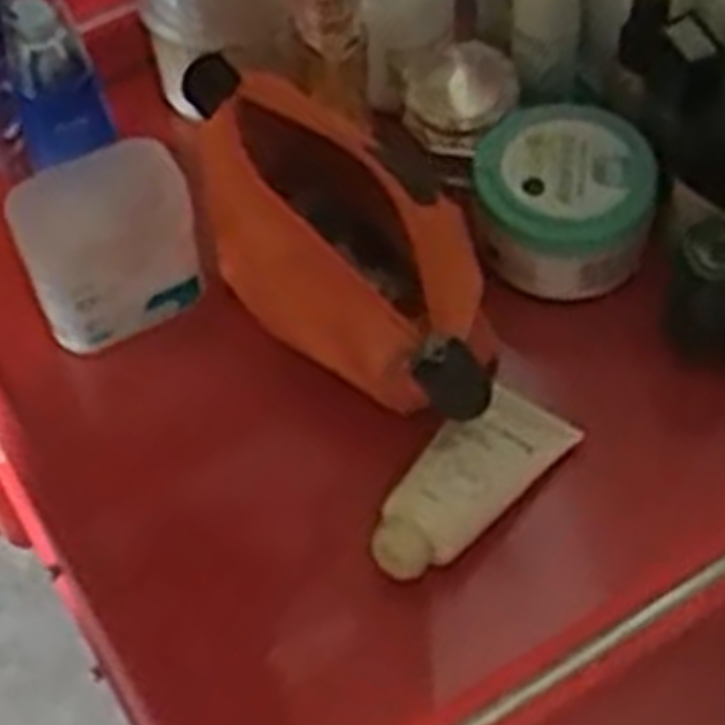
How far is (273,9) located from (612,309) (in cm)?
23.7

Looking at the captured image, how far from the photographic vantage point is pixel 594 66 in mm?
829

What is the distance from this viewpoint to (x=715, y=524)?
852 mm

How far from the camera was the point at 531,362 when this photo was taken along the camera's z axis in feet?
2.758

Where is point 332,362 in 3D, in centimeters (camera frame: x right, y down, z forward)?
(-1.5, 0.0, 74.1)

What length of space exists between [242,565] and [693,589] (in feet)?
3.005

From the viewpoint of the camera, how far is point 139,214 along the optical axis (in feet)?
2.438

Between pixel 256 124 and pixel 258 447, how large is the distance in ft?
2.571

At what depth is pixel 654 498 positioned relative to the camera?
0.874 meters

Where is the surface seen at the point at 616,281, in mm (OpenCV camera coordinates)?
(132, -42, 774)

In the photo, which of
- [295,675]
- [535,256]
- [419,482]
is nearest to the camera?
[419,482]

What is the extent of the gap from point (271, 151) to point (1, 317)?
0.212 meters

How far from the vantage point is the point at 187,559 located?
155.9 cm

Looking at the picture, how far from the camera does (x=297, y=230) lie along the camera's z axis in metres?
0.704

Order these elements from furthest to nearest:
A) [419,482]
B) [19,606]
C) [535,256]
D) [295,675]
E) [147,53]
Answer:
[295,675]
[19,606]
[147,53]
[535,256]
[419,482]

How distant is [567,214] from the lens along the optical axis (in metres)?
0.756

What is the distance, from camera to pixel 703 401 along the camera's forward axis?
0.787 metres

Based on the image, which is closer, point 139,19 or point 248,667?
point 139,19

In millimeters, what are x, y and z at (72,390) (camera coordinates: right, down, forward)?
(-165, 16, 845)

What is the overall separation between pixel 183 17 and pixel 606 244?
265 millimetres

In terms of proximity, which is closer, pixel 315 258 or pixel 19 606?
pixel 315 258

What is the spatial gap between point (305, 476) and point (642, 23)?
815 millimetres

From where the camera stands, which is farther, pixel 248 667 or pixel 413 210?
pixel 248 667
